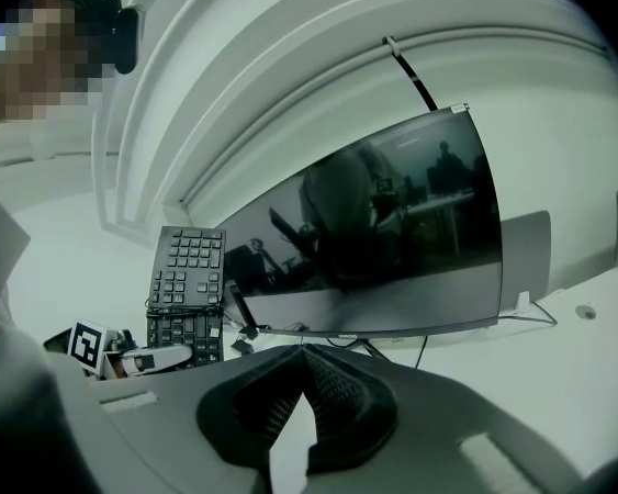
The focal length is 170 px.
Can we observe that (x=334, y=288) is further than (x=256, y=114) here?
No

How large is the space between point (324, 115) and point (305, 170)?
58.8cm

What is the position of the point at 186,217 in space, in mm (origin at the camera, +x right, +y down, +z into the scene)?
(-1097, -277, 1276)

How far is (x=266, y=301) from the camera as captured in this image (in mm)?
437

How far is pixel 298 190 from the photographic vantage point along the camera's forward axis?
306mm

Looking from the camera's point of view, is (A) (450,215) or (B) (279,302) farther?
(B) (279,302)

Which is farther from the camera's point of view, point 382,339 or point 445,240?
point 382,339

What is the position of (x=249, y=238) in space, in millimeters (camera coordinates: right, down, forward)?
(-146, -21, 396)

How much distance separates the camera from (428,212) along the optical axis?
0.719 feet

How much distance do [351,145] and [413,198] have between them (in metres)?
0.13

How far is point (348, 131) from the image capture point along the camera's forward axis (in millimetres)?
625

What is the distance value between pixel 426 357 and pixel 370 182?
407mm

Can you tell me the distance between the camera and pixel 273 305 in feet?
1.40

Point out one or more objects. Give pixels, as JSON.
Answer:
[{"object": "keyboard", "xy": [184, 283]}]

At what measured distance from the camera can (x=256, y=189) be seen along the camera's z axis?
892 mm

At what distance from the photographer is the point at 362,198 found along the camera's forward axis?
0.26 meters

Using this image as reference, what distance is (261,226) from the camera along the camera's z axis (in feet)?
1.21

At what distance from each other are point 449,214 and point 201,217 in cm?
148.2
